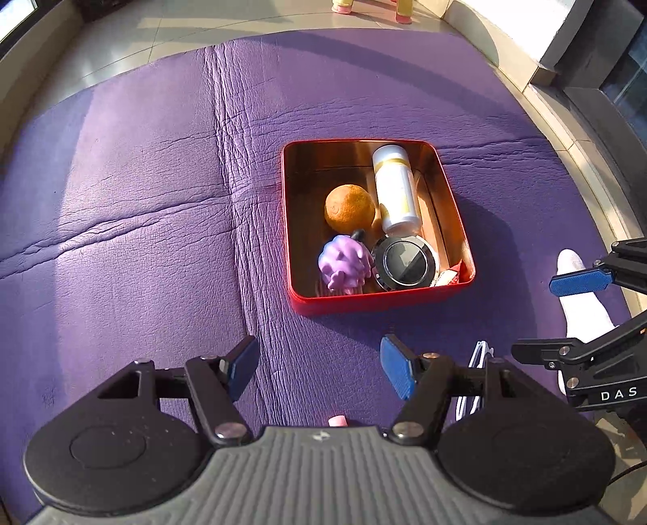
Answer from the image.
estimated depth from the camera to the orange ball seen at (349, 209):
11.9in.
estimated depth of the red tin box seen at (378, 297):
10.6in.
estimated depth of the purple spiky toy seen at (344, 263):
10.6in.
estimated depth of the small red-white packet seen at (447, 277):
11.8in.
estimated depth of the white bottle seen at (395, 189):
12.7in.
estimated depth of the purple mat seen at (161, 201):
14.3in.
